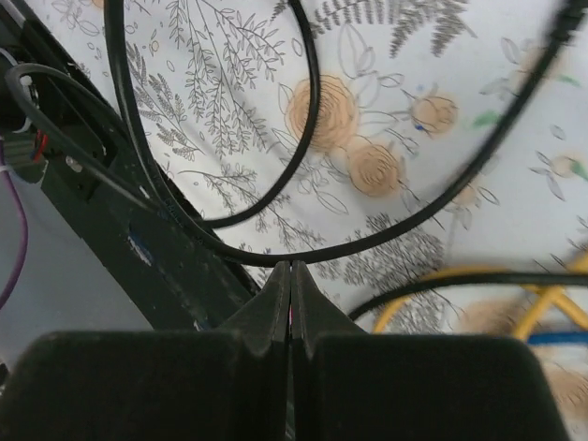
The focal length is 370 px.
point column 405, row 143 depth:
7 inches
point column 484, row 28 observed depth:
6 inches
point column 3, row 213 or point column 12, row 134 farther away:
point column 3, row 213
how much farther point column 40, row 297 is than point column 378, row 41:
10 inches
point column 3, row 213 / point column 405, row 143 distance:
17 inches
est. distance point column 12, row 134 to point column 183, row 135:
8 inches
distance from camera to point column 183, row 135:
10 inches
